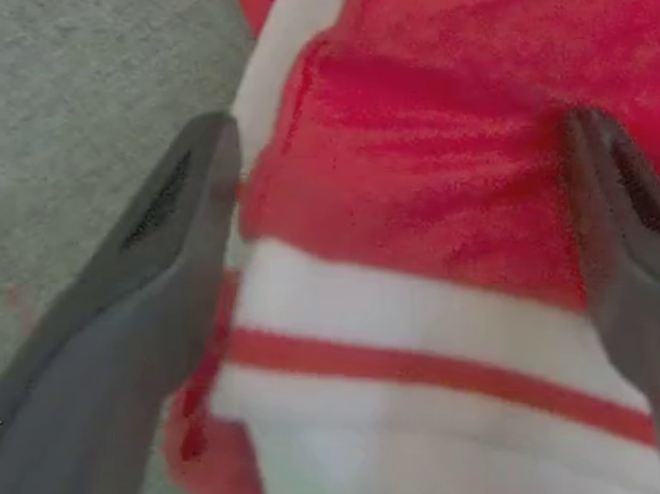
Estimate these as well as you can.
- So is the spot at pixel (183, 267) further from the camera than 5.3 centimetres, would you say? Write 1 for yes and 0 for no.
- 1
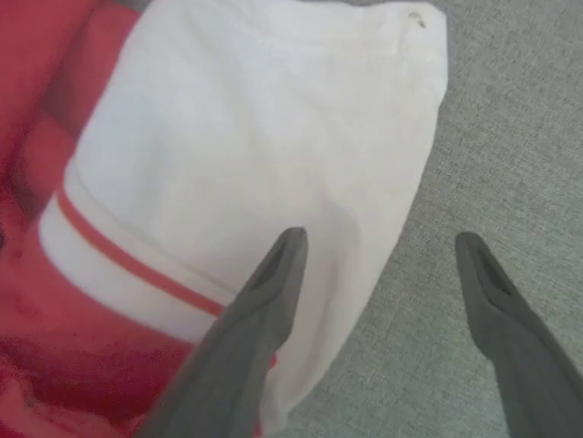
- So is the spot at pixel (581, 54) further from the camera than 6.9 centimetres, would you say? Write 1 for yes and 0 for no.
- 1
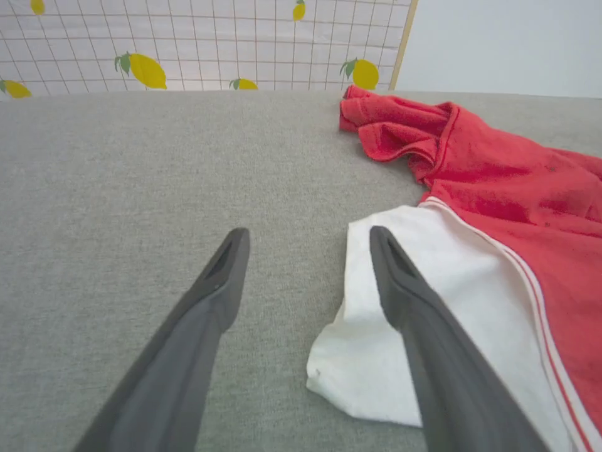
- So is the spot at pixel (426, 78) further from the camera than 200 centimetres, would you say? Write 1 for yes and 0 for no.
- 0
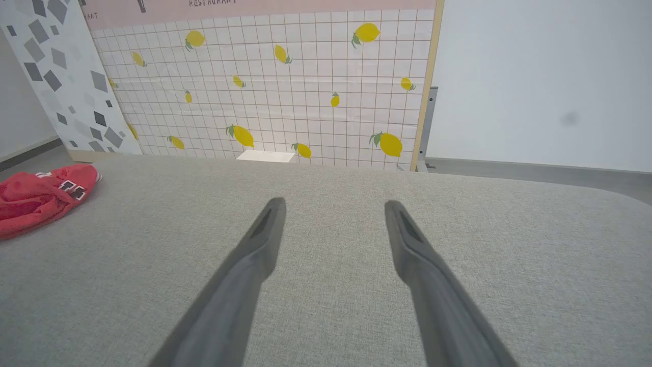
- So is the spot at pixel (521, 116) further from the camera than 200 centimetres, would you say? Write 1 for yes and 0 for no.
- 0
